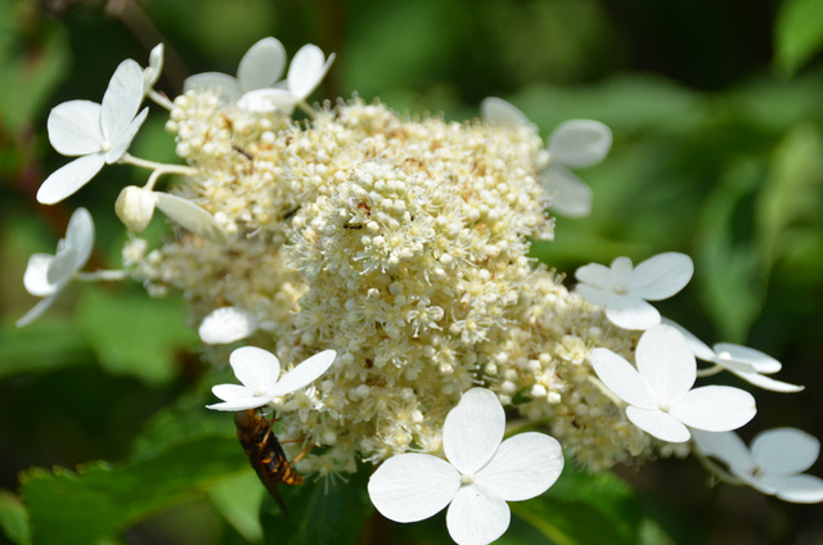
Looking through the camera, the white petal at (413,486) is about 17.2 centimetres away.
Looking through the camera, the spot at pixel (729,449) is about 21.1 centimetres away.
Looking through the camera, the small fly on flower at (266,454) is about 18.2 centimetres away.
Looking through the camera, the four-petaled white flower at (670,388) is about 18.3 centimetres away.
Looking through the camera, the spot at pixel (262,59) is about 21.5 centimetres away.
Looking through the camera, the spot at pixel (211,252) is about 20.5 centimetres away.
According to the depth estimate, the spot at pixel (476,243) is 18.5 centimetres from the camera.
